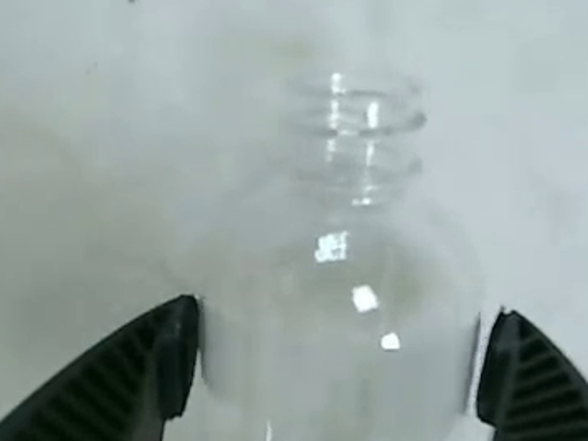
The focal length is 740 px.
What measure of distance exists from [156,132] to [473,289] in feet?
0.22

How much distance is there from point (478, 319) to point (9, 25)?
0.10 m

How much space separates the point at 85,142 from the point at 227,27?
0.103ft

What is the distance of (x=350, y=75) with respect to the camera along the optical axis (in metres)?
0.13

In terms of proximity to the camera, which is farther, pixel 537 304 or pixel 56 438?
pixel 537 304

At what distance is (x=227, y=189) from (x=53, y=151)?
31 mm

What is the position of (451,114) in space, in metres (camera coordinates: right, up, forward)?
(0.028, 0.019, 0.135)

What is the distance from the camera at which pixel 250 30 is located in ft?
0.41

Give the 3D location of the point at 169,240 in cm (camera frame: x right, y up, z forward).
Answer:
(-2.3, -0.4, 13.5)

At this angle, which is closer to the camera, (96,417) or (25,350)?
(96,417)

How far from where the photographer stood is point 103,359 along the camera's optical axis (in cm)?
11.4

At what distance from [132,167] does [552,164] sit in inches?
3.01

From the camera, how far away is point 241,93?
0.13 m

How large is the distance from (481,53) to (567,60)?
0.01 m

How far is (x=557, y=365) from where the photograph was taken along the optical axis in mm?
115

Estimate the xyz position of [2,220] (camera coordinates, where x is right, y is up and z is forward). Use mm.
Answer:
(-53, 0, 132)

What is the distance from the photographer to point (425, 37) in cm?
13.0

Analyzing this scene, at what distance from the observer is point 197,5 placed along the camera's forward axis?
0.12 meters

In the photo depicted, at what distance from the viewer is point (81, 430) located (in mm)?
100

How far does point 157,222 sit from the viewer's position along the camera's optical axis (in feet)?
0.44

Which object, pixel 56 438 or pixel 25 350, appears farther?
pixel 25 350
